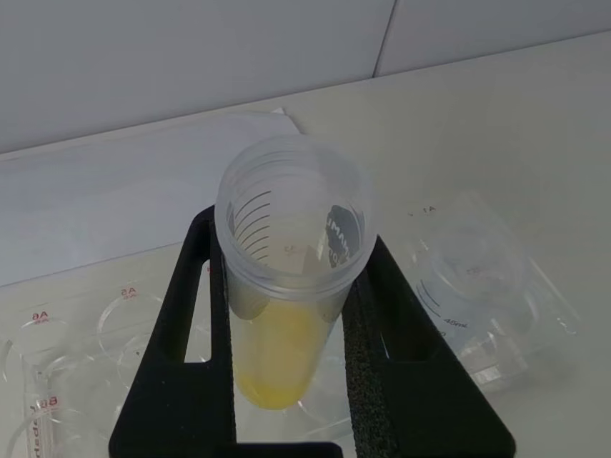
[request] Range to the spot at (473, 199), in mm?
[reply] 342 mm.
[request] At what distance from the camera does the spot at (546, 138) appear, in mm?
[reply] 393 mm.
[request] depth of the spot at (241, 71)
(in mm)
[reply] 351 mm.
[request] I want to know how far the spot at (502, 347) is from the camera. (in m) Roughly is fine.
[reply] 0.28 m.
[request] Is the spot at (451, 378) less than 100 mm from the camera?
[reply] Yes.
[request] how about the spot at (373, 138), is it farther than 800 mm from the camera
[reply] No.
